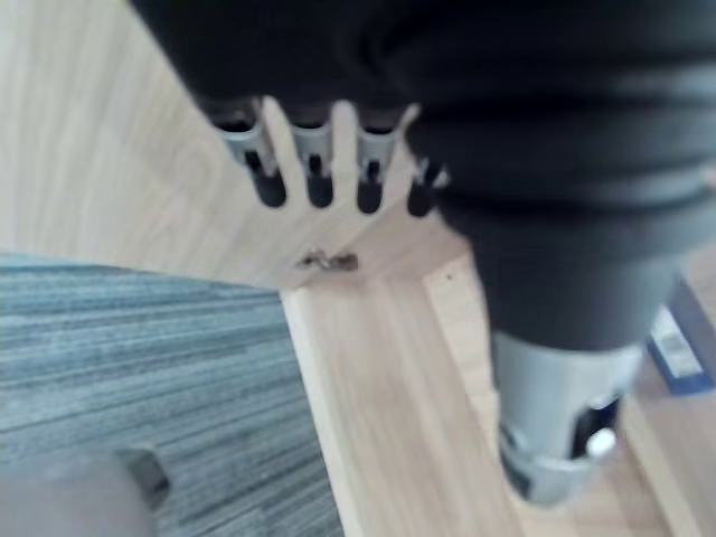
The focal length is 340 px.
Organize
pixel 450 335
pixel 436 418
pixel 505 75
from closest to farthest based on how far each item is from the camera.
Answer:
pixel 505 75 → pixel 436 418 → pixel 450 335

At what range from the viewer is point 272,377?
0.553m

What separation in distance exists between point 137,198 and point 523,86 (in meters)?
0.366

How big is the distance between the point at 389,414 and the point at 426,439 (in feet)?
0.292

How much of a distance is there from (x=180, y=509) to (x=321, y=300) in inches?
13.39

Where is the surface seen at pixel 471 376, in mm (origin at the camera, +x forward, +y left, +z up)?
(714, -222, -214)

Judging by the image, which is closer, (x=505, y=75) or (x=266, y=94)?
(x=505, y=75)

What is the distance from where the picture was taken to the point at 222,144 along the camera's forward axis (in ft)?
0.907

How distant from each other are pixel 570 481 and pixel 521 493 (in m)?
0.014

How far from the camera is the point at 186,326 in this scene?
50.4cm

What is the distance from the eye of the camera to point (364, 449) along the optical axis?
536 millimetres

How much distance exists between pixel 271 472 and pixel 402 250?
0.389 m

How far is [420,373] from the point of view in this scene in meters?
0.668

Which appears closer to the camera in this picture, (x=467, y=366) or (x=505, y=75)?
(x=505, y=75)

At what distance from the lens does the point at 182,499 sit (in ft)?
1.370

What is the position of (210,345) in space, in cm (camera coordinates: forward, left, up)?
(51.4, 23.6, -10.6)

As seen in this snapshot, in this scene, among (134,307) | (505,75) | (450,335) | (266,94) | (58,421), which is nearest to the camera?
(505,75)

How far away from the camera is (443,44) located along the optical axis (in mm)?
45

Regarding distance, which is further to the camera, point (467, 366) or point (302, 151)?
point (467, 366)

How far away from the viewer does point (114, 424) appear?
16.02 inches

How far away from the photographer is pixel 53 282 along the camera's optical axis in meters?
0.428

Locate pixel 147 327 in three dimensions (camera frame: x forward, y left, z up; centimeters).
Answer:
(47.2, 30.5, -7.3)

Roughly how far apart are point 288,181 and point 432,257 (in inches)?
15.08
